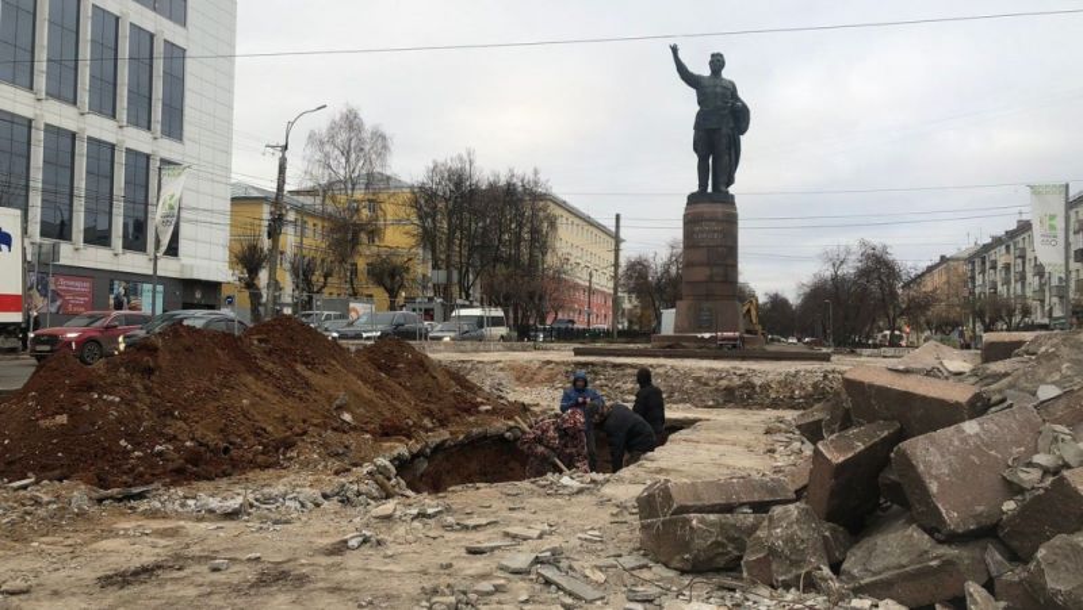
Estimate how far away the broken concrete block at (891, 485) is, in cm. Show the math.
Edge pixels: (887, 466), (907, 509)
Physical size ≈ 26.9 cm
Apparent size = √((907 - 887)² + (509 - 466)²) = 47 px
Focal length ≈ 800 px
Depth = focal length · physical size / apparent size = 800 · 26.9 / 47 = 457.9 cm
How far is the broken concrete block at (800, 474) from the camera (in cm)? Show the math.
Edge pixels: (810, 457), (797, 495)
Physical size ≈ 27.8 cm
Apparent size = √((810 - 797)² + (495 - 457)²) = 40 px
Depth = focal length · physical size / apparent size = 800 · 27.8 / 40 = 556.0 cm
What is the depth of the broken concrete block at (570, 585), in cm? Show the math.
Edge pixels: (539, 566), (599, 601)
Physical size ≈ 37.8 cm
Apparent size = √((599 - 539)² + (601 - 566)²) = 69 px
Depth = focal length · physical size / apparent size = 800 · 37.8 / 69 = 438.3 cm
